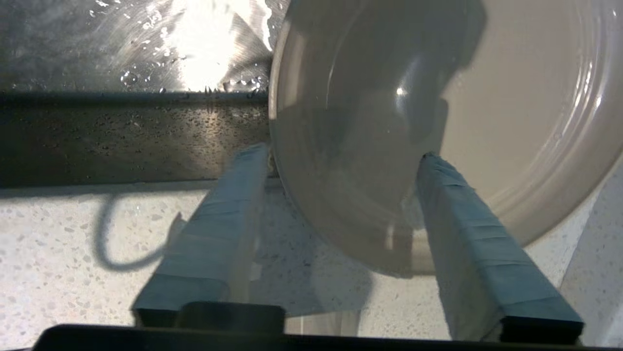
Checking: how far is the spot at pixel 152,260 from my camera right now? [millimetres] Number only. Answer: 174
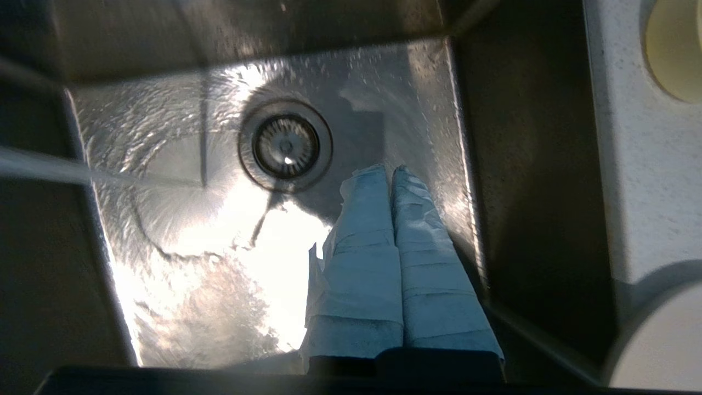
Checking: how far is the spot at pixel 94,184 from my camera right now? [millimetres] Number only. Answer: 420
